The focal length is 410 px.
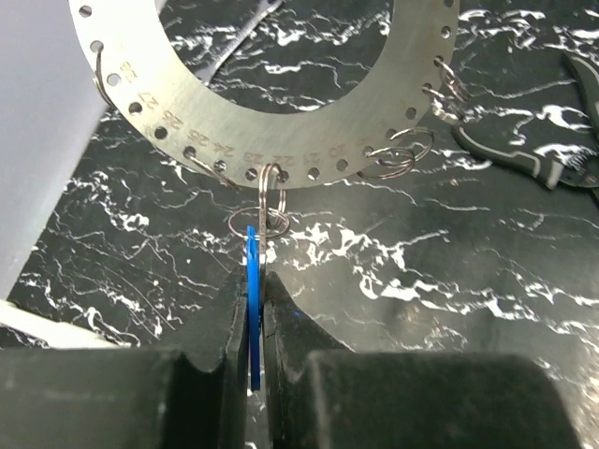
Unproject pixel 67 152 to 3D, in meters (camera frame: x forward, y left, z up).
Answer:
(0.612, 0.370, 0.116)

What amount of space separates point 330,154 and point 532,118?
312mm

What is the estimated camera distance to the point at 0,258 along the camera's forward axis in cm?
56.0

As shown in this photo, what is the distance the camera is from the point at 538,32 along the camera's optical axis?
41.4cm

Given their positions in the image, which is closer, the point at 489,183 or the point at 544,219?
the point at 544,219

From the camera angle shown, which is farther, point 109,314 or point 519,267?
point 109,314

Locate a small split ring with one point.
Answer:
(273, 218)

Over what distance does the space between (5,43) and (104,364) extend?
66.8cm

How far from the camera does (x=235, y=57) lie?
0.564 m

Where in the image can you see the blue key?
[252,247]

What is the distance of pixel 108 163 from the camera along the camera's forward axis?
0.578 m

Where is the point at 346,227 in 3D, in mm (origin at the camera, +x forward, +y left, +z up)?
(404, -45, -3)

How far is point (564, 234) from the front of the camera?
1.105ft

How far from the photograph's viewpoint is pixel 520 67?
1.331ft

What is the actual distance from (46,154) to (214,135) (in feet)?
1.921

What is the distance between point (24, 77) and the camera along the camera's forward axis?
1.778ft

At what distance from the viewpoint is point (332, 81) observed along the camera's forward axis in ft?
1.583

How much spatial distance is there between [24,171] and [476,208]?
1.980 feet
